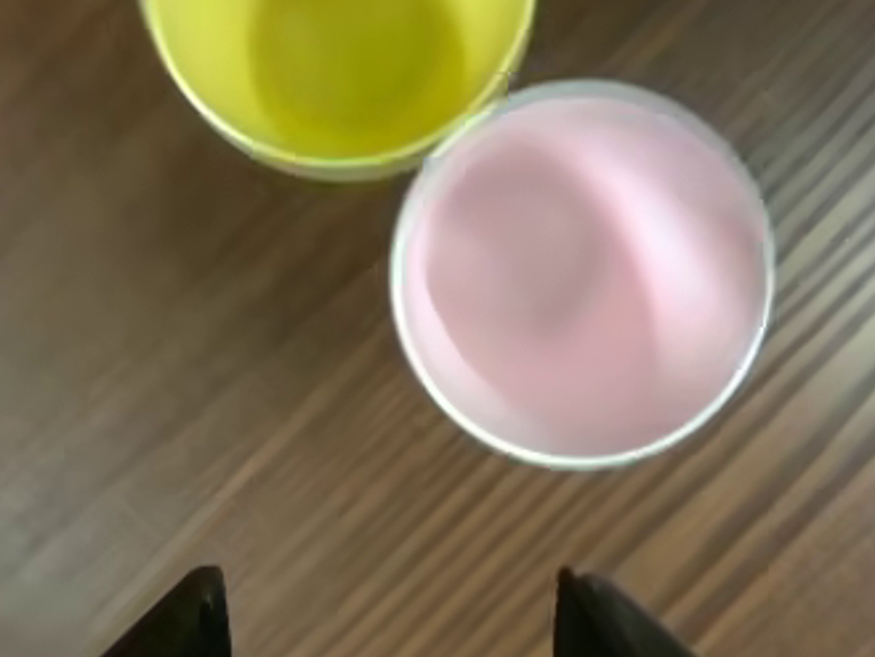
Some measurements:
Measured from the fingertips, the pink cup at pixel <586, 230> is 17.6 centimeters away.
